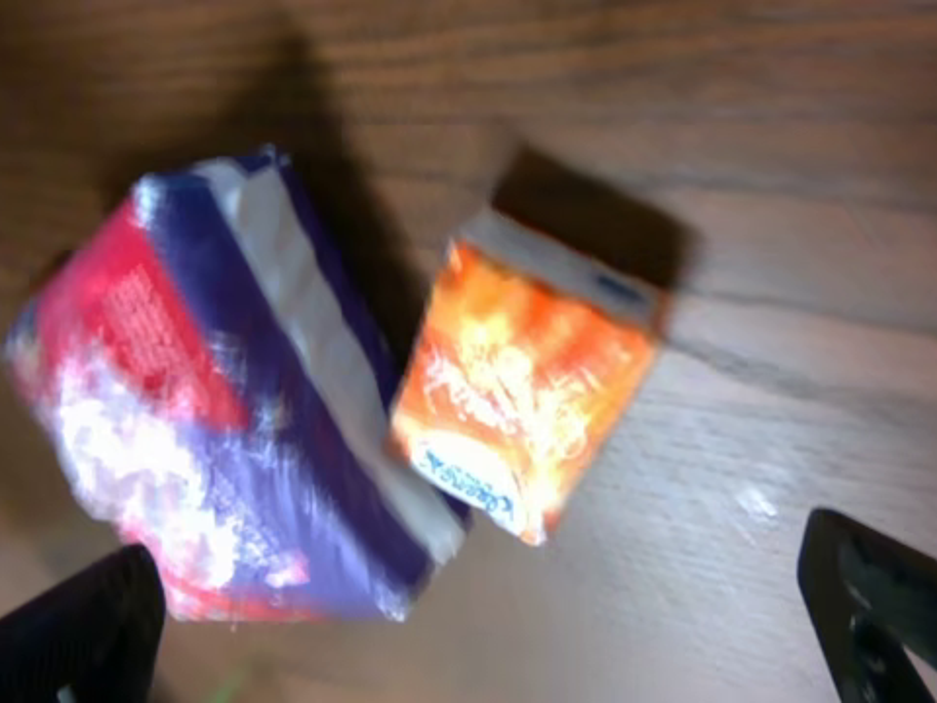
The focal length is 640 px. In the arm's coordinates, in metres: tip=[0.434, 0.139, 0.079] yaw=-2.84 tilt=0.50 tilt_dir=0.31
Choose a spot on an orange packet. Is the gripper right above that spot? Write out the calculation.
Orange packet: at (537, 344)
Where the gripper would land: (578, 421)
Offset right in the image ≈ -0.011 m
Offset up in the image ≈ 0.015 m
Image right, in the arm's axes = (cos(yaw), sin(yaw)) = (cos(-2.84), sin(-2.84)) = (-0.955, -0.297)
Image up, in the arm's axes = (-sin(yaw), cos(yaw)) = (0.297, -0.955)
Move = offset right × image right + offset up × image up = -0.011 × (-0.955, -0.297) + 0.015 × (0.297, -0.955) = (0.015, -0.011) m
Target = tip + move = (0.434, 0.139) + (0.015, -0.011) = (0.449, 0.128) m
Distance to move = √(0.015² + (-0.011)²) = 0.019 m
Lined up (within 0.02 m)? 0.019 < 0.02, so yes
